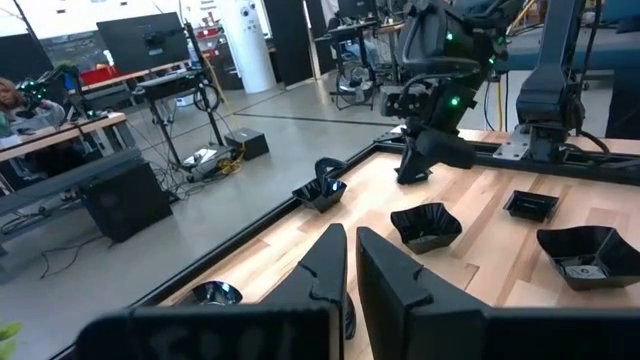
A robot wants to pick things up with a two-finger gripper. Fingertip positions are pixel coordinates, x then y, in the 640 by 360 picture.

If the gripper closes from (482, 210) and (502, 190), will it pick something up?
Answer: No

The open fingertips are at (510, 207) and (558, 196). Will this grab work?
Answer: No

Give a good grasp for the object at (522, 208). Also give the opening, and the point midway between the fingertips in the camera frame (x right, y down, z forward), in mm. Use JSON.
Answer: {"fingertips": [[502, 201], [557, 217]], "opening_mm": 79, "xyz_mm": [318, 41, 497]}

